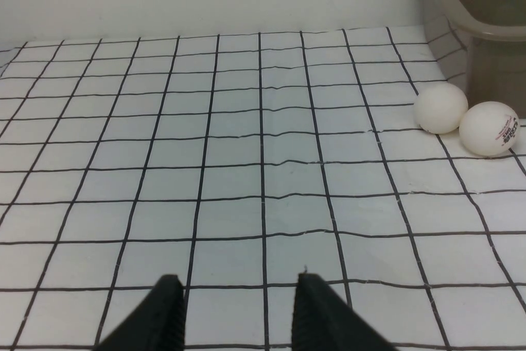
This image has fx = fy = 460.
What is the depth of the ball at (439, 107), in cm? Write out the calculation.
Physical size ~ 3.8 cm
Edges: (418, 95), (460, 119)
Apparent size = sqrt((460 - 418)**2 + (119 - 95)**2) = 48 px
Depth = focal length * physical size / apparent size = 460 * 3.8 / 48 = 36.4 cm
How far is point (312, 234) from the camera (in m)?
0.316
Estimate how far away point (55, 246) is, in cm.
32.3
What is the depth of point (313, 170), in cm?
36.6
